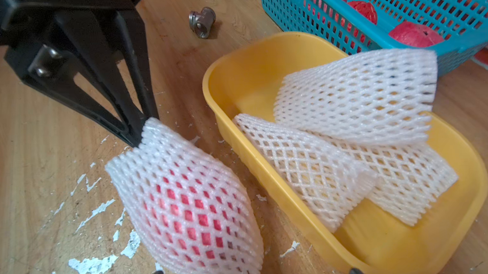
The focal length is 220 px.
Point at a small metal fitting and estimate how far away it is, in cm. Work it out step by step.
Location: (202, 22)
Opposite edges: (195, 34), (206, 7)
Size in pixels = √((206 − 195)² + (34 − 7)²) = 29 px
Real size ≈ 4.6 cm
Distance from the camera = focal length × real size / size in pixels = 220 × 4.6 / 29 = 34.9 cm
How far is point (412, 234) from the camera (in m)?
0.198
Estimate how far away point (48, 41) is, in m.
0.127
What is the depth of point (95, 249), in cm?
18.9
